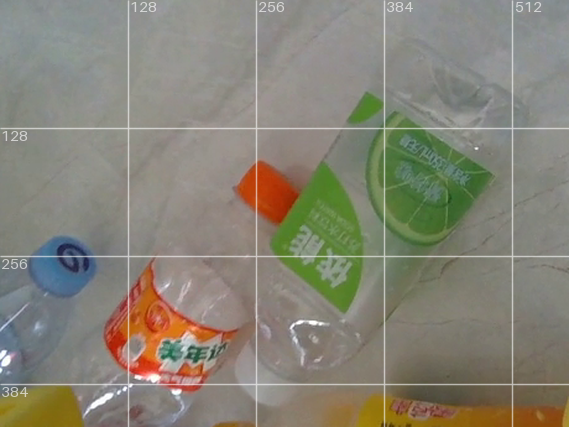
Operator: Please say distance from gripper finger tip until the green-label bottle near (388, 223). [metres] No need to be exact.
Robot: 0.09 metres
